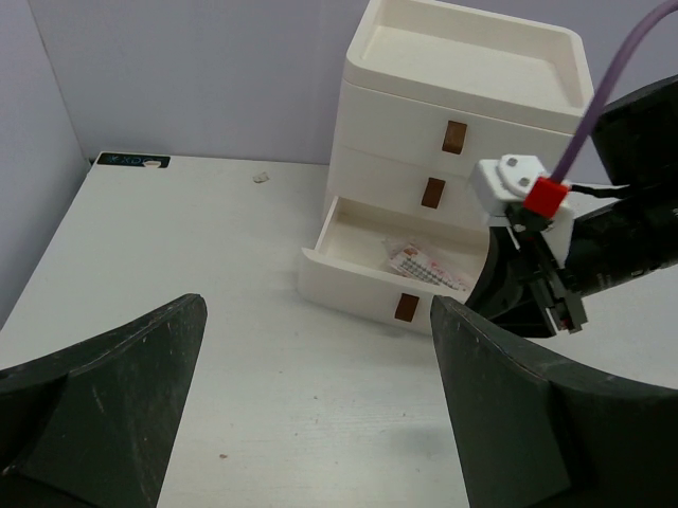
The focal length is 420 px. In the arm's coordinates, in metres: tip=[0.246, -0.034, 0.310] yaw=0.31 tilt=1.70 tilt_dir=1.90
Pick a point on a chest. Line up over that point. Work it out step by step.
Chest: at (466, 116)
Where the gripper would land: below the picture
Gap right in the picture ≈ 0.155 m
Gap up in the picture ≈ 0.326 m
Picture right, in the arm's axes = (cos(yaw), sin(yaw)) = (cos(0.31), sin(0.31)) = (0.952, 0.305)
Picture up, in the arm's axes = (-sin(yaw), cos(yaw)) = (-0.305, 0.952)
Move = gap right * picture right + gap up * picture up = 0.155 * (0.952, 0.305) + 0.326 * (-0.305, 0.952) = (0.048, 0.358) m
Goal = tip + move = (0.246, -0.034) + (0.048, 0.358) = (0.294, 0.324) m
Length of the move = sqrt(0.048^2 + 0.358^2) = 0.361 m
Lined up before the move (within 0.02 m)? 0.361 >= 0.02, so no
